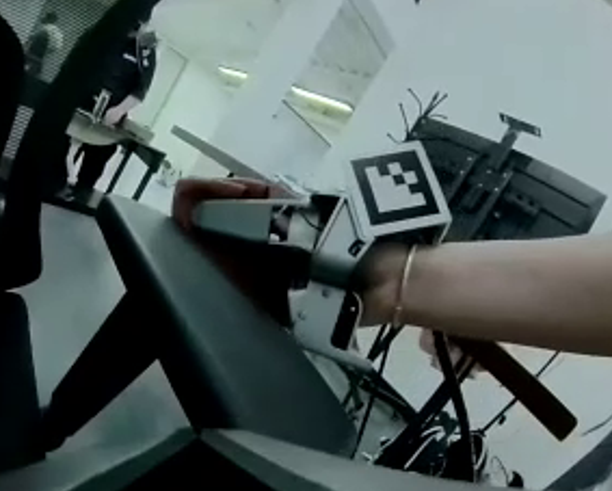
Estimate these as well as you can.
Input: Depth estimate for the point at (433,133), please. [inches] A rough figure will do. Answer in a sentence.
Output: The z-distance from the camera to the point at (433,133) is 82 inches.
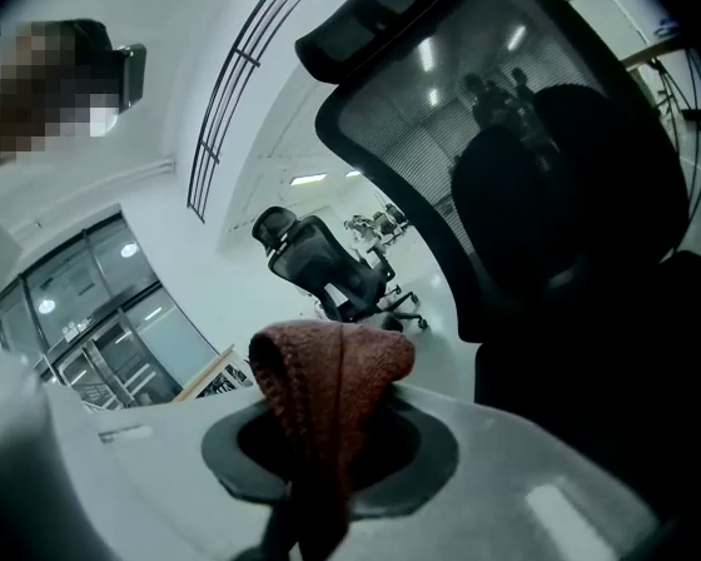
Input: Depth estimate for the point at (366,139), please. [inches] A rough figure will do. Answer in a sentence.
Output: The z-distance from the camera to the point at (366,139) is 11 inches.
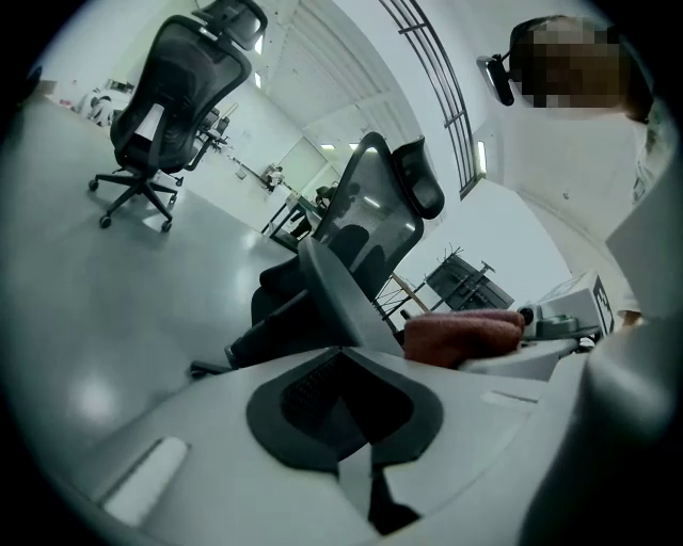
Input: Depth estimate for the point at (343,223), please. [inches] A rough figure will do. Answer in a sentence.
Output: The z-distance from the camera to the point at (343,223) is 18 inches.
